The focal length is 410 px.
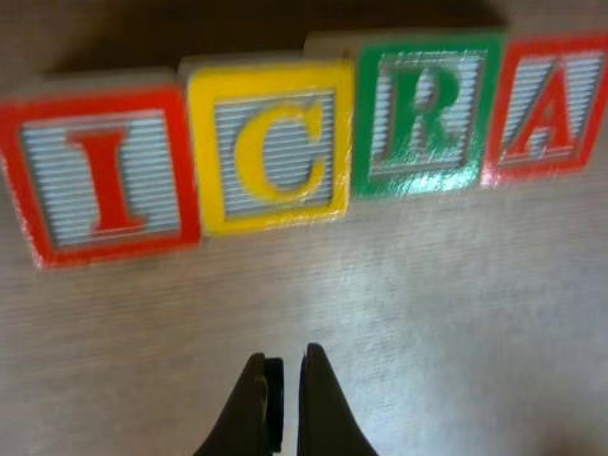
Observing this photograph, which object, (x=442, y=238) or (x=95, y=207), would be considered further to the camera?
(x=442, y=238)

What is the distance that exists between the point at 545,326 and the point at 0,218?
19.8 cm

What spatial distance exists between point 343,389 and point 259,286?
0.060m

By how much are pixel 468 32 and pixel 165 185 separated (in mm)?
90

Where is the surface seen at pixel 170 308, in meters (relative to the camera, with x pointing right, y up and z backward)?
(-0.039, -0.024, -0.118)

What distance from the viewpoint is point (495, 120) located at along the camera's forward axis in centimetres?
8.8

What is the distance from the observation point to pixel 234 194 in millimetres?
78

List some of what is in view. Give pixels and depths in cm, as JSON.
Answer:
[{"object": "block", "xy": [555, 108], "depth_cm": 9.1}, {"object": "counter", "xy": [503, 331], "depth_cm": 17.1}]

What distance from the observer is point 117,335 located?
0.116 metres

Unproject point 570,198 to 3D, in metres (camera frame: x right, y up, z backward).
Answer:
(0.093, 0.010, -0.150)

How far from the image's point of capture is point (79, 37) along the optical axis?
0.273 ft

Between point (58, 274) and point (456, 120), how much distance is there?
10.2 cm

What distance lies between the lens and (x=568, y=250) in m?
0.162

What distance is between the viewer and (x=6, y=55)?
3.16 inches

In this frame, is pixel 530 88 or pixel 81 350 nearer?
pixel 530 88

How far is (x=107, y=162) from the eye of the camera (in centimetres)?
6.8

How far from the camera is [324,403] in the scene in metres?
0.072

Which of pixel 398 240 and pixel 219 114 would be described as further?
pixel 398 240
